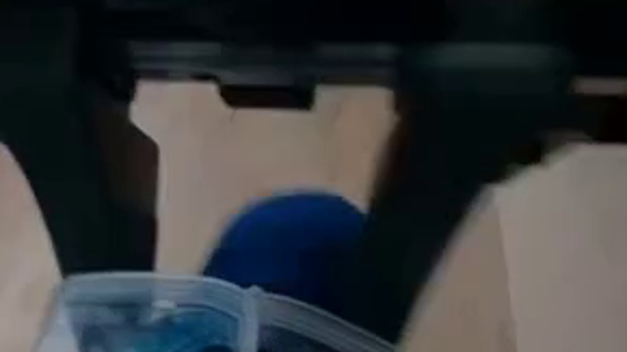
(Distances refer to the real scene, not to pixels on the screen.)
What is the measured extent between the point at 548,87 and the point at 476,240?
0.268 meters

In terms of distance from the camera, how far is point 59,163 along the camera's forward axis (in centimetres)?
12.8

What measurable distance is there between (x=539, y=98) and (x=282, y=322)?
0.182 feet

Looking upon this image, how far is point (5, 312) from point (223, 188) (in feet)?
0.539

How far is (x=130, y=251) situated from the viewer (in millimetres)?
137

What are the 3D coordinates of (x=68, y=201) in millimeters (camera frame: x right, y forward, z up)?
(-47, 130, -5)

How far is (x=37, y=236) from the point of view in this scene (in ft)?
1.554

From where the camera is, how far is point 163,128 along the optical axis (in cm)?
55.2

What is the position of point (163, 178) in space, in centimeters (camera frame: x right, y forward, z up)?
(-10.8, 49.5, -0.1)

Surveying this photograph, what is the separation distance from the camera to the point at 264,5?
13.4cm

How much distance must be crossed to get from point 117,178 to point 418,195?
57 mm

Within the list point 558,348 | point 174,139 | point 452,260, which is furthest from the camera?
point 174,139

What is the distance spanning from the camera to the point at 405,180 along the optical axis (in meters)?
0.127

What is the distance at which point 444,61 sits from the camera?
4.82 inches

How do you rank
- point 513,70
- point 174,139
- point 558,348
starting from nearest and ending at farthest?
point 513,70 < point 558,348 < point 174,139

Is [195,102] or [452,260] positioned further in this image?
[195,102]

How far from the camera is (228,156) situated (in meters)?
0.499

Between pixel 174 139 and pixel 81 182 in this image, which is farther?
pixel 174 139

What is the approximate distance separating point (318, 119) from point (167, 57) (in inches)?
14.51

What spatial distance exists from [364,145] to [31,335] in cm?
24.1

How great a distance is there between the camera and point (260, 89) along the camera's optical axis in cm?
15.1

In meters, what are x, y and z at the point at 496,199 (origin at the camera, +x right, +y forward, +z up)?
(0.095, 0.402, -0.014)

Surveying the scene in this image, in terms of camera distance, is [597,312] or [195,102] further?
[195,102]
